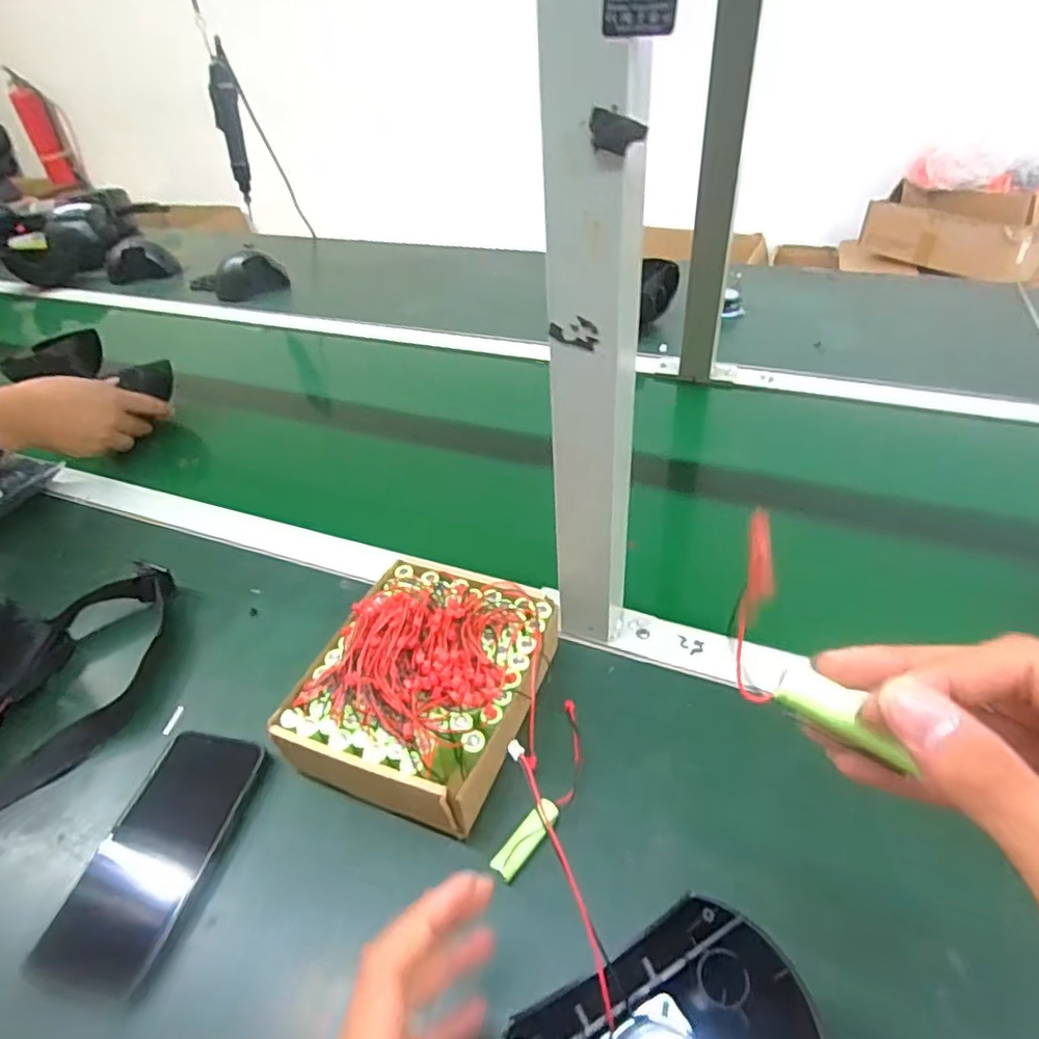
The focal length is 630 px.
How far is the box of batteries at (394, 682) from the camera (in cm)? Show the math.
Opposite edges: (468, 571), (359, 800)
True size parallel to the image plane ≈ 17.2 cm
Size in the image = sqrt((468 - 359)^2 + (800 - 571)^2) = 254 px
Depth = focal length * true size / size in the image = 630 * 17.2 / 254 = 42.7 cm
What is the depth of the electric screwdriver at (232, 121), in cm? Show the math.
Opposite edges: (214, 37), (253, 227)
True size parallel to the image plane ≈ 34.3 cm
Size in the image = sqrt((253 - 214)^2 + (227 - 37)^2) = 194 px
Depth = focal length * true size / size in the image = 630 * 34.3 / 194 = 111.4 cm
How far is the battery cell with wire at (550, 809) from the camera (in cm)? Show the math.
Opposite edges: (571, 700), (507, 883)
True size parallel to the image plane ≈ 12.1 cm
Size in the image = sqrt((571 - 507)^2 + (883 - 700)^2) = 194 px
Depth = focal length * true size / size in the image = 630 * 12.1 / 194 = 39.3 cm
